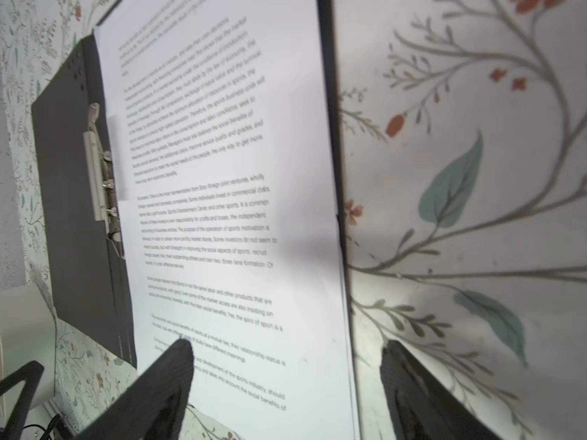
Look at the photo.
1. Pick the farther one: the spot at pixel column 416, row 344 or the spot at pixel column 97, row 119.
The spot at pixel column 97, row 119
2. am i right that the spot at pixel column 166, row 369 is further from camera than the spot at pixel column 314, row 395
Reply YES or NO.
NO
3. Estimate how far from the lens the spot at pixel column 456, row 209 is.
Roughly 9.0 cm
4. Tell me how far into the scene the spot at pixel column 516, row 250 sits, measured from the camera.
Roughly 8.3 cm
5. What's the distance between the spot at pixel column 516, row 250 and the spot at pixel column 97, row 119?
Roughly 30.1 cm
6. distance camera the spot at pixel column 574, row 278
Roughly 7.6 cm
